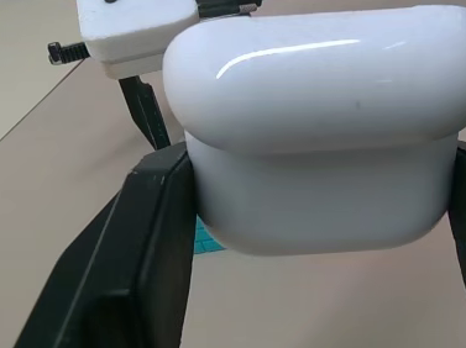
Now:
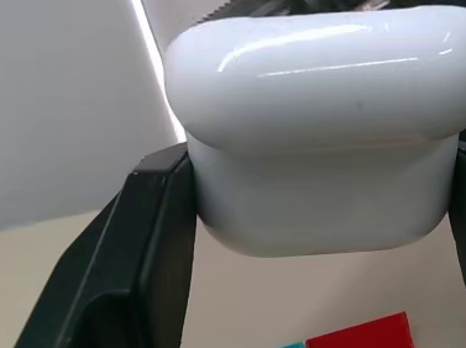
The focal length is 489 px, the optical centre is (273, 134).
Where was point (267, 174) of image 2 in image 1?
moved
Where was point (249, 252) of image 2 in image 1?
on the gripper
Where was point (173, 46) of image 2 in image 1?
moved
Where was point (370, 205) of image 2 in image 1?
moved
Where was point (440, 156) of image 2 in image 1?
on the gripper
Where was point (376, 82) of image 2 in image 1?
moved
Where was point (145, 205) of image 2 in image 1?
on the gripper
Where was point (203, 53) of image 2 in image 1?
moved
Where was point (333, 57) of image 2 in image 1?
moved
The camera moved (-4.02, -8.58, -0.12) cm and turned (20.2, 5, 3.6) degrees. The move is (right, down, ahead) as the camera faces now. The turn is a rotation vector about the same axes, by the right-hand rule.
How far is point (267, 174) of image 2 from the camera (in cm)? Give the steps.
Same point in image 1: it moved, so can't triangulate
Estimated depth ≈ 8.5 cm
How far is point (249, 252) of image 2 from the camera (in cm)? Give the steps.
Same point in image 1: it moves with the camera, so can't triangulate
Estimated depth ≈ 9.6 cm
